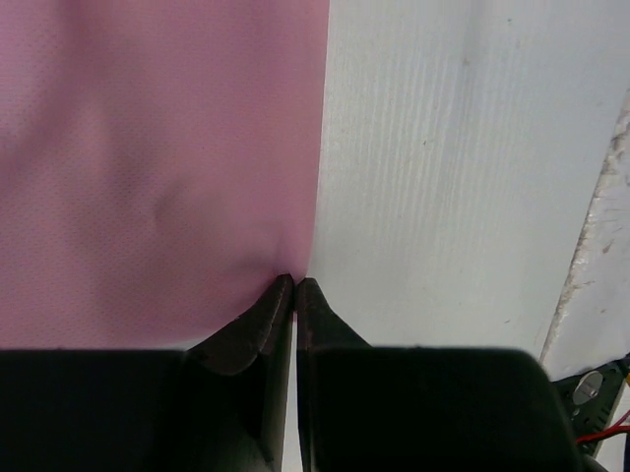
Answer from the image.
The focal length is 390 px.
Q: i need the depth for pixel (446, 166)
A. 4.4 centimeters
B. 17.1 centimeters
C. 8.6 centimeters
A: B. 17.1 centimeters
Q: i need the depth for pixel (430, 118)
A. 4.3 centimeters
B. 8.2 centimeters
C. 15.8 centimeters
D. 2.2 centimeters
A: C. 15.8 centimeters
Q: i need the depth for pixel (437, 97)
A. 61.1 centimeters
B. 15.6 centimeters
C. 30.8 centimeters
A: B. 15.6 centimeters
Q: i need the depth for pixel (587, 98)
A. 157.0 centimeters
B. 18.6 centimeters
C. 37.9 centimeters
D. 77.1 centimeters
A: B. 18.6 centimeters
Q: i need the depth for pixel (379, 150)
A. 15.5 centimeters
B. 30.9 centimeters
A: A. 15.5 centimeters
